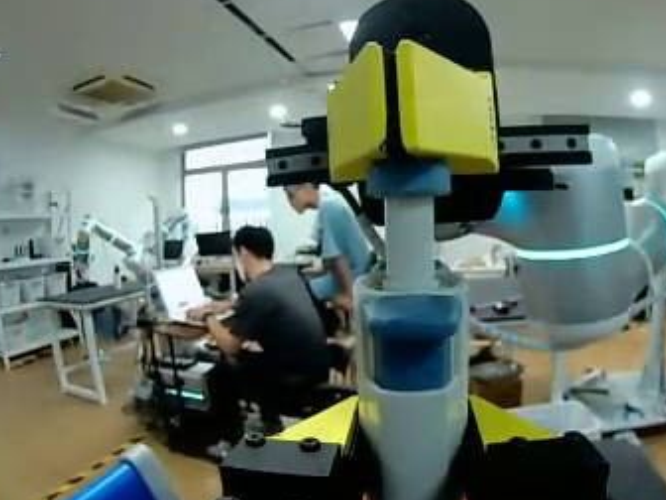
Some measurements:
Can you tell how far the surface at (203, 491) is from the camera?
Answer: About 169.0 centimetres from the camera.
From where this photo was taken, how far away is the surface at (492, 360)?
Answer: Looks like 245.0 centimetres.
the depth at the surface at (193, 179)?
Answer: Close to 596.5 centimetres.
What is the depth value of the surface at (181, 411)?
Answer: It's 216.9 centimetres away.
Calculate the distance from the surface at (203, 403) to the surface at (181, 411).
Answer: Looks like 25.1 centimetres.
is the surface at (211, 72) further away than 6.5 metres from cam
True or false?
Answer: false
